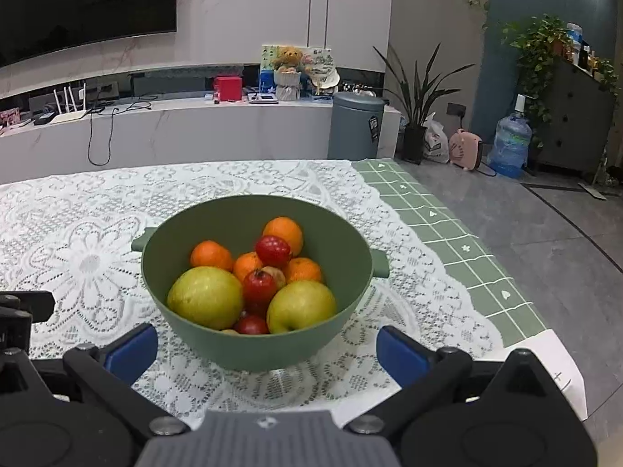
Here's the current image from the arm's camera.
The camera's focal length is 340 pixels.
To end up at the grey bin located at (x=357, y=114), should the green bowl located at (x=233, y=222) be nudged left or right?
right
Is the green bowl located at (x=233, y=222) supposed to come closer to the camera or go farther from the camera to get to the grey bin located at (x=357, y=114)?
farther
Is a gripper opening of 6 cm wide enough to fit around the red apple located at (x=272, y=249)? Write 1 for yes and 0 for no.
1
In camera depth, does carrying the grey bin located at (x=357, y=114) to the red apple take it farther from the lens or closer to the lens?
closer
On the screen, which way vertically is the grey bin located at (x=357, y=114) from the green bowl located at (x=233, y=222)? Up or down?
up
